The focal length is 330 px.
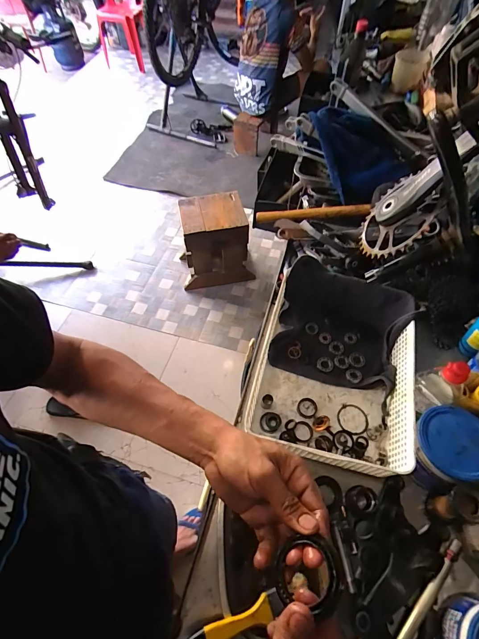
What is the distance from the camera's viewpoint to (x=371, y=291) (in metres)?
0.634

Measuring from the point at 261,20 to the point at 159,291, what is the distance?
161.8 centimetres

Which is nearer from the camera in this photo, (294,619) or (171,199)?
(294,619)

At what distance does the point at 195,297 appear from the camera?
1749mm

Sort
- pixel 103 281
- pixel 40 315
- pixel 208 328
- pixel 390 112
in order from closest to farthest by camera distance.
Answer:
1. pixel 40 315
2. pixel 390 112
3. pixel 208 328
4. pixel 103 281

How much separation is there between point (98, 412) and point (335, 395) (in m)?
0.395

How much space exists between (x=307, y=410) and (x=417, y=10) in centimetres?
202.7

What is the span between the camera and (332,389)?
23.60 inches

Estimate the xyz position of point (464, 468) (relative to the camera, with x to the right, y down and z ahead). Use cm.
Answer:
(30.4, 20.0, 44.5)

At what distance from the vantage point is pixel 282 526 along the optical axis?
331 mm

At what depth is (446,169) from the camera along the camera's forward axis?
365 mm

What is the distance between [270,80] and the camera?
2.107 metres

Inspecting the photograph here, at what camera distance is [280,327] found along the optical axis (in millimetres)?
662

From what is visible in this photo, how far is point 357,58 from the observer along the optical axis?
948 mm

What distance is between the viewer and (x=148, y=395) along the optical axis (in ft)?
1.253

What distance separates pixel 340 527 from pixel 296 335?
1.045 ft

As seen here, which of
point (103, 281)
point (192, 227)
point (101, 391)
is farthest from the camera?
point (103, 281)

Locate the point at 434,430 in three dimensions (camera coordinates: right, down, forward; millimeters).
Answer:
(282, 161, 477)

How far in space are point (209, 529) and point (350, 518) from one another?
0.685 ft

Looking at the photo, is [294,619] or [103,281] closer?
[294,619]

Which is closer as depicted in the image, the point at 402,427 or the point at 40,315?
the point at 40,315

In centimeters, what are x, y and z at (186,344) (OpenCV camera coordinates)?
(-25.8, 12.3, 161.4)

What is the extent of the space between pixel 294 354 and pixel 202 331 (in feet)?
3.452
